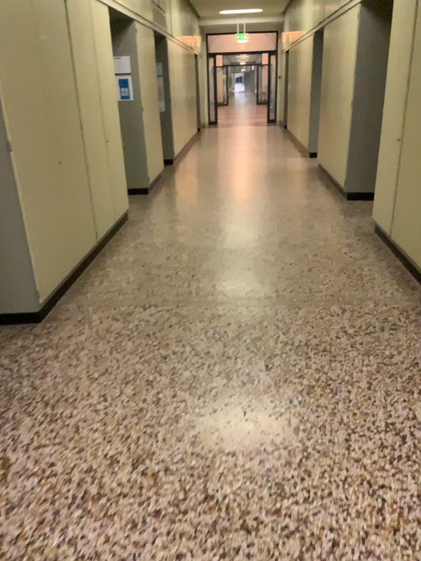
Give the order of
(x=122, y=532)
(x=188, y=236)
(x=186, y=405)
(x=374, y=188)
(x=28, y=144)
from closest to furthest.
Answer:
(x=122, y=532)
(x=186, y=405)
(x=28, y=144)
(x=374, y=188)
(x=188, y=236)

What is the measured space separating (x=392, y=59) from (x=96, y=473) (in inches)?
146

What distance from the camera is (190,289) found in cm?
355

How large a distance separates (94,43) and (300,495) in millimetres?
4112

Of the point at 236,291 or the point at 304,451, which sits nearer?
the point at 304,451

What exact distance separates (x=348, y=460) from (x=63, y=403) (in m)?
1.36

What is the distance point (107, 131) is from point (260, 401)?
347 cm

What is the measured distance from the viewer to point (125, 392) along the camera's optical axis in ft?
7.85

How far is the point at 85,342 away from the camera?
2.88m

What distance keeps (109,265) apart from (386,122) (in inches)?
105

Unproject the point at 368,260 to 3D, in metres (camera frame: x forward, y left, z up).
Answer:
(3.96, -1.34, 0.11)

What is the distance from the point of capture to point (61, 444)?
2.05m

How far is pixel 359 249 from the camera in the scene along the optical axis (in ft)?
13.8

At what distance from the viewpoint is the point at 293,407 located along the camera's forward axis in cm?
224

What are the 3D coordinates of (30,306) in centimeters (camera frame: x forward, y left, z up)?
(302, 115, -21)

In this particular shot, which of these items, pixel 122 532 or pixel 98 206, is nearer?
pixel 122 532

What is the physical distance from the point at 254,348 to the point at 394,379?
30.5 inches

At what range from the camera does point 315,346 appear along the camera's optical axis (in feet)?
9.02

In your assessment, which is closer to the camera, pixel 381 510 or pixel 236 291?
pixel 381 510

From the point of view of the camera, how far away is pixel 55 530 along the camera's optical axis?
167 centimetres

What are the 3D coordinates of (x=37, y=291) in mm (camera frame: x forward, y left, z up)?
(3043, 1121, -111)

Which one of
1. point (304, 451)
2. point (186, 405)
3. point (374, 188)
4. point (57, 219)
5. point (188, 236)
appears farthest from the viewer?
point (188, 236)

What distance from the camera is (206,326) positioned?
9.88 feet
